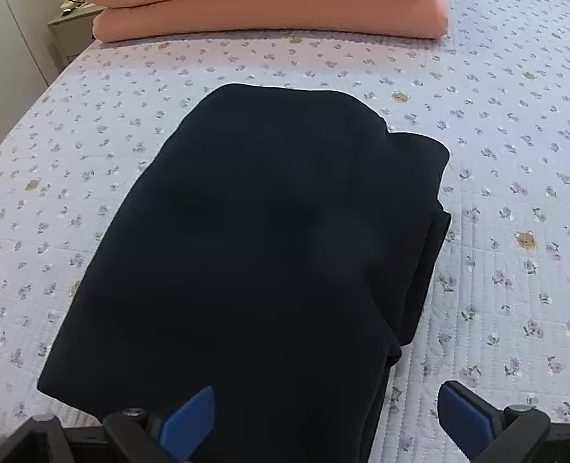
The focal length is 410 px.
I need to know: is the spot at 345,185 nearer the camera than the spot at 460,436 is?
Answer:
no
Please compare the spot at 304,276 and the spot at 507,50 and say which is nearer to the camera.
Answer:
the spot at 304,276
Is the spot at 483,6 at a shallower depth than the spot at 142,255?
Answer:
no
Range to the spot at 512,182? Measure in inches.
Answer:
14.8 in
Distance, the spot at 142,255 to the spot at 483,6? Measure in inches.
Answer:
29.4 in
